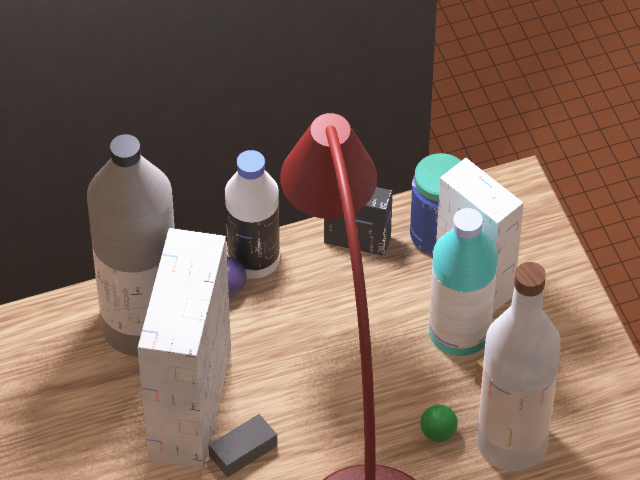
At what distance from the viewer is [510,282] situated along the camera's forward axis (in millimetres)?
2921

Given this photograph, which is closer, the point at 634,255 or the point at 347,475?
the point at 347,475

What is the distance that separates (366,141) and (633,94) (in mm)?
631

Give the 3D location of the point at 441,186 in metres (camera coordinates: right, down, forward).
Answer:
(0.130, -0.057, 2.847)

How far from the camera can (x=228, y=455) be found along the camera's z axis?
2.798m

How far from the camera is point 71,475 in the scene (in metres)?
2.811

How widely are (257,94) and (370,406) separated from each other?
0.828m

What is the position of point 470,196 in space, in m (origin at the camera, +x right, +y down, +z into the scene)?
(0.160, -0.046, 2.822)

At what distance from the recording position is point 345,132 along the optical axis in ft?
8.773

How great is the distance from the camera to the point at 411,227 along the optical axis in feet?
9.771

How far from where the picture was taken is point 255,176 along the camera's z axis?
2.844 metres

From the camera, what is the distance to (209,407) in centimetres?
279.5

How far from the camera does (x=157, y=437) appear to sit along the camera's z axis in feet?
9.129

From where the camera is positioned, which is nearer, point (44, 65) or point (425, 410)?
point (425, 410)

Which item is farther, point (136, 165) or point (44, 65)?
point (44, 65)

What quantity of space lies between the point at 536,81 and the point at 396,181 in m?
0.481

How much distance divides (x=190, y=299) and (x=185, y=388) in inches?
3.59
